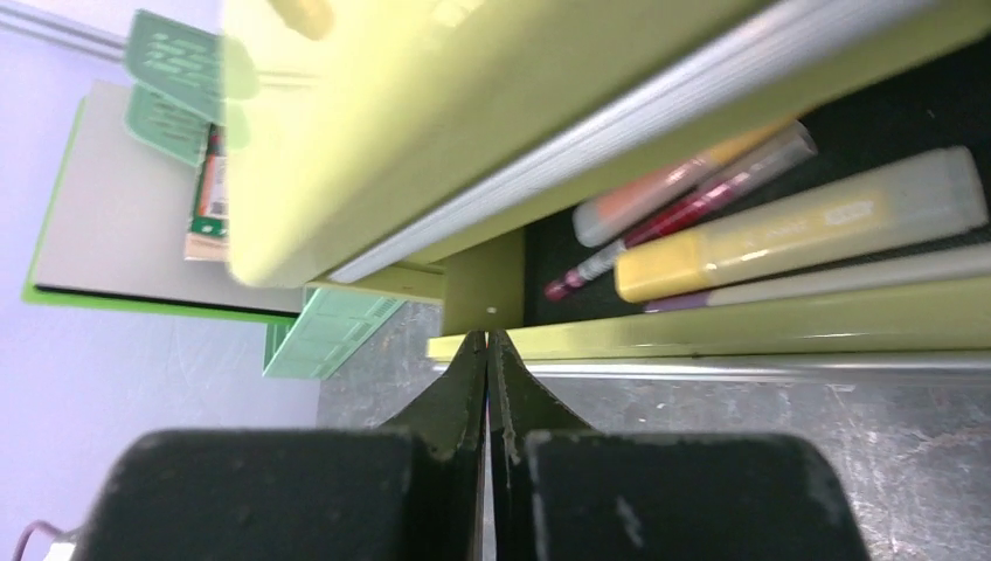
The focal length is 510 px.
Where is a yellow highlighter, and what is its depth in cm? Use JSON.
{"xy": [909, 203], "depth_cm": 14.0}
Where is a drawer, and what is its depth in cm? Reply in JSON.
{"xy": [920, 111], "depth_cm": 15.1}
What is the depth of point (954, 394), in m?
0.149
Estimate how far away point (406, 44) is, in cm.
8.5
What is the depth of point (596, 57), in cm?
7.8
